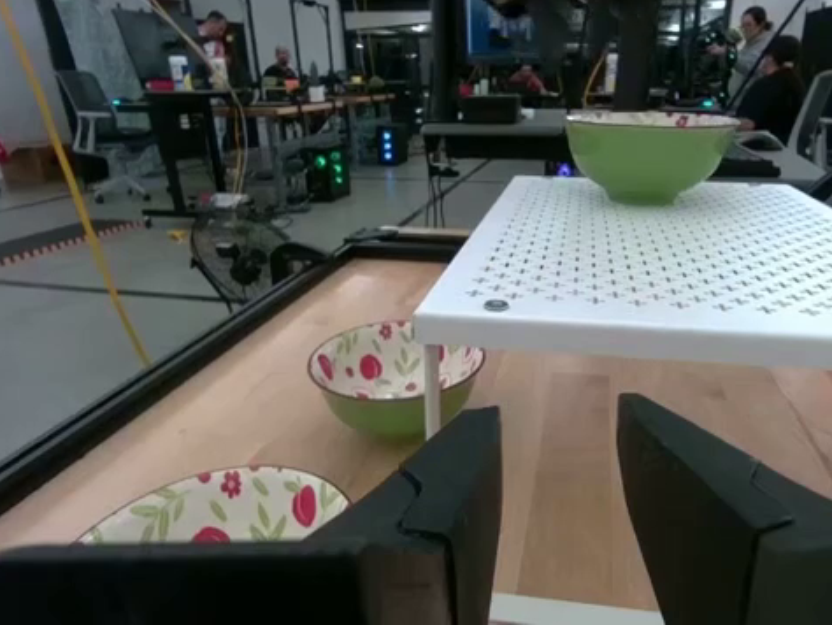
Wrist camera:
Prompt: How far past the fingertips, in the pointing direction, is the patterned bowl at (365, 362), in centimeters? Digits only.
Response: 29.8

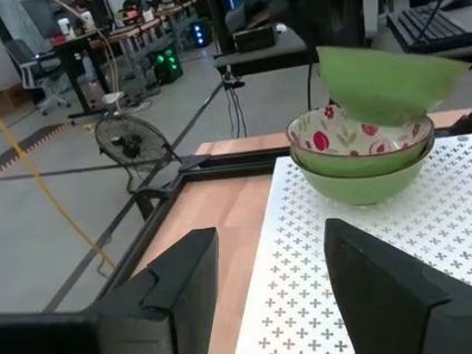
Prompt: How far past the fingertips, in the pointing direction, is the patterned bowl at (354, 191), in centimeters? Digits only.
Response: 17.2

